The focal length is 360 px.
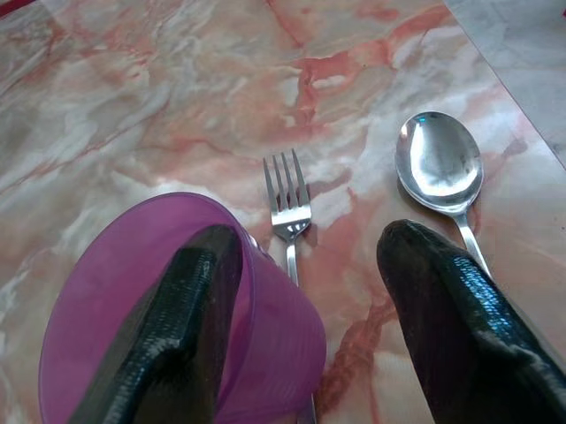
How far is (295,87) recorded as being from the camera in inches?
11.03

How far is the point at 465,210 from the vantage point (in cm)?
17.0

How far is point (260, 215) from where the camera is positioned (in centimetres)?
21.9

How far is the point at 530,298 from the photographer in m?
0.148

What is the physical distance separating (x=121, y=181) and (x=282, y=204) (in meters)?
0.148

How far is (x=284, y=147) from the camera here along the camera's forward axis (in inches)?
9.69

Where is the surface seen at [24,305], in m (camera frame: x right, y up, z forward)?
(-0.181, -0.064, 0.247)

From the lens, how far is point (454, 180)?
0.177 meters

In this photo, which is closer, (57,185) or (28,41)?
(57,185)

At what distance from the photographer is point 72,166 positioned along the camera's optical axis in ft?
1.063

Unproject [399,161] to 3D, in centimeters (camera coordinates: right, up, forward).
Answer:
(6.0, 2.7, 19.3)

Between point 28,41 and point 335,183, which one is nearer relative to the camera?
point 335,183

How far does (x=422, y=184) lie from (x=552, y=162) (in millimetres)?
64

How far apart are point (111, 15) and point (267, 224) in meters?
0.487

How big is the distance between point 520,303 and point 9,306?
308 millimetres

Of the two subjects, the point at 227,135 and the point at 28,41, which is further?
the point at 28,41

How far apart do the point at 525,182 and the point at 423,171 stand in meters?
0.048

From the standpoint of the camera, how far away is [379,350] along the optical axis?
0.155 m

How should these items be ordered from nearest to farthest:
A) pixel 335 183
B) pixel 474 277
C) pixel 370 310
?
pixel 474 277 < pixel 370 310 < pixel 335 183

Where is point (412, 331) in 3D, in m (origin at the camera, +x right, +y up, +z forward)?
(0.030, -0.029, 0.088)

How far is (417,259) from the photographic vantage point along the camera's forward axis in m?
0.082

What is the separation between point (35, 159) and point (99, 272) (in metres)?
0.295

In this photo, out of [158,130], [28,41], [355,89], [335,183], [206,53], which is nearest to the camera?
[335,183]
